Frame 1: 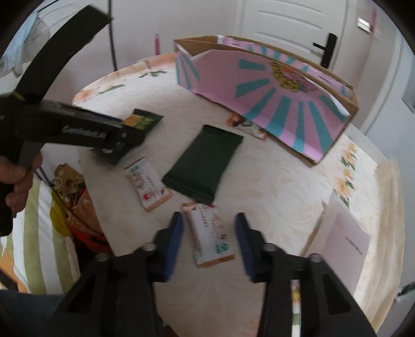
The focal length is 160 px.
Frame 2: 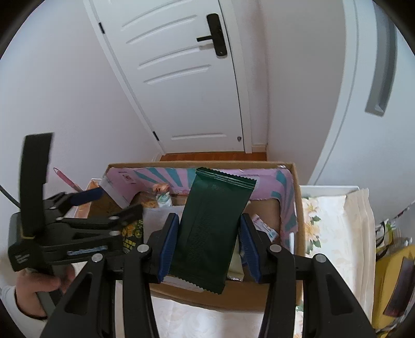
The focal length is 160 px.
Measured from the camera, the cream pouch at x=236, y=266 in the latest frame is 19.5 centimetres away.
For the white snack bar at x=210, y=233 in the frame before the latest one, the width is 2.5 centimetres.
